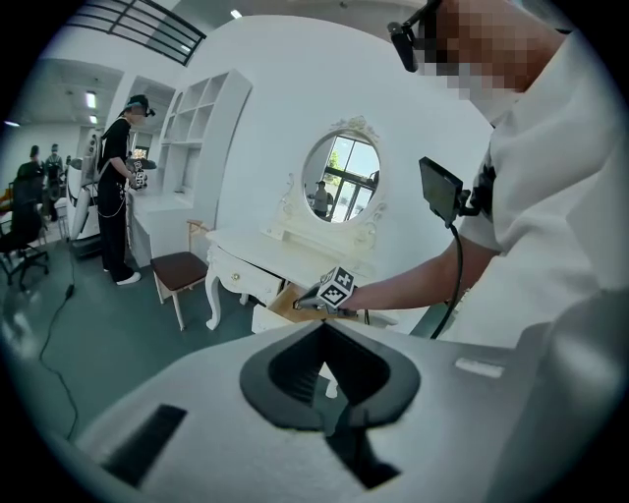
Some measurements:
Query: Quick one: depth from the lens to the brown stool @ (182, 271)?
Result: 80 cm
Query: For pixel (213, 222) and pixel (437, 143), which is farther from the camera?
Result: pixel (213, 222)
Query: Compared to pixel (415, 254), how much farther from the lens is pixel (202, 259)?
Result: 23 cm
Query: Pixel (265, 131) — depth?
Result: 91 cm
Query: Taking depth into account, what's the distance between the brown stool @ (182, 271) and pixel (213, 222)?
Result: 60 cm
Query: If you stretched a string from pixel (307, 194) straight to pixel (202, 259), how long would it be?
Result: 104 cm
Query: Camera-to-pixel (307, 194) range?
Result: 94 cm
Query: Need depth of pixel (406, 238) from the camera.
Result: 84 cm
